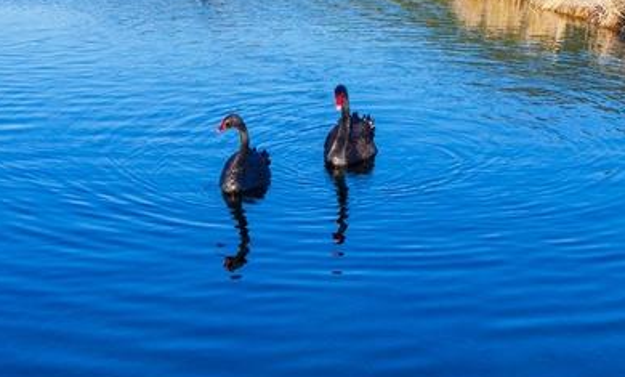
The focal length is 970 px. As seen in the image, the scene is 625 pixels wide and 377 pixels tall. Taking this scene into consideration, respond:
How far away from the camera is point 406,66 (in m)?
18.3

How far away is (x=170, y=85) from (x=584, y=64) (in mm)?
8214

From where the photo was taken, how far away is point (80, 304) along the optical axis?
8.64 metres

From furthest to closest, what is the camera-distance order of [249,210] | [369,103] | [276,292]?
[369,103] > [249,210] > [276,292]

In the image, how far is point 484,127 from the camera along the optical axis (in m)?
14.3

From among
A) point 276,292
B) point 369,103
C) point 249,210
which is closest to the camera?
point 276,292

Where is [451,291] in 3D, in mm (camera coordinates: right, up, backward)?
(1277, -940, -9114)

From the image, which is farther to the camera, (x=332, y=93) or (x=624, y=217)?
(x=332, y=93)

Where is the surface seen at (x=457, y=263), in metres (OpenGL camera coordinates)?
(1.42, -0.73, -9.67)

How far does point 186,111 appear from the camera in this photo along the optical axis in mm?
14640

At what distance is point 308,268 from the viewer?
31.5ft

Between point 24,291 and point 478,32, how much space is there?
15165mm

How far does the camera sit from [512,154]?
13.1 metres

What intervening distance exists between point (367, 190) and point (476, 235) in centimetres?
173

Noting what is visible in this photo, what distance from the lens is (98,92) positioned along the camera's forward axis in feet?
51.7

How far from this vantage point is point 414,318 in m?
8.59

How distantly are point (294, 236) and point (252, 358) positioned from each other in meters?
2.71

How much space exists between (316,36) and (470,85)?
4.94 m

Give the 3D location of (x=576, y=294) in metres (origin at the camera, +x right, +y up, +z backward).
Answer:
(2.43, -0.97, -9.16)

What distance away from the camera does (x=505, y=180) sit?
1206 centimetres

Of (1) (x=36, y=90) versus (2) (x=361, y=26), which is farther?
(2) (x=361, y=26)

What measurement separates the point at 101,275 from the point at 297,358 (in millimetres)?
2373

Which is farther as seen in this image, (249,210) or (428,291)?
(249,210)
